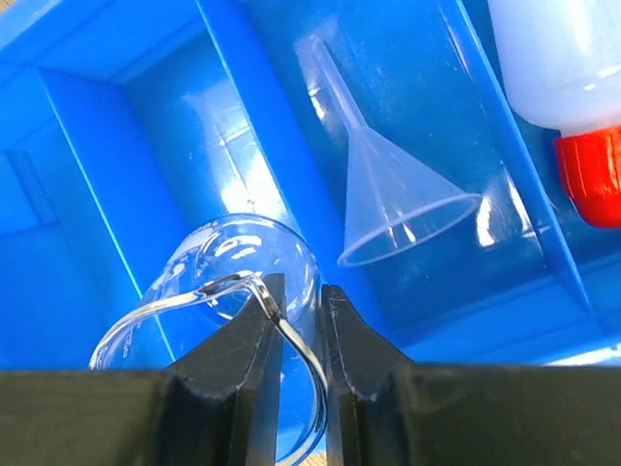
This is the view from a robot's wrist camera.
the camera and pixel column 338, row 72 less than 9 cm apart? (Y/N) N
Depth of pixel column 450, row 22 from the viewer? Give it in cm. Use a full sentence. Pixel column 450, row 22 appears at a camera distance of 20.1 cm.
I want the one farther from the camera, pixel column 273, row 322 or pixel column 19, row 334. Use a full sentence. Looking at pixel column 273, row 322 and pixel column 19, row 334, the one further back is pixel column 19, row 334.
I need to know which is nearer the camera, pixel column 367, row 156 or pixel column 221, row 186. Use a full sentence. Pixel column 367, row 156 and pixel column 221, row 186 differ in depth, and the closer of them is pixel column 367, row 156.
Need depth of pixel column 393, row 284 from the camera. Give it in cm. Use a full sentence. Seen from the camera, pixel column 393, row 284 lies at a depth of 23.1 cm.
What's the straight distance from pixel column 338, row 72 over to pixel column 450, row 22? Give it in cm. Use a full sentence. The straight-line distance between pixel column 338, row 72 and pixel column 450, row 22 is 5.4 cm.
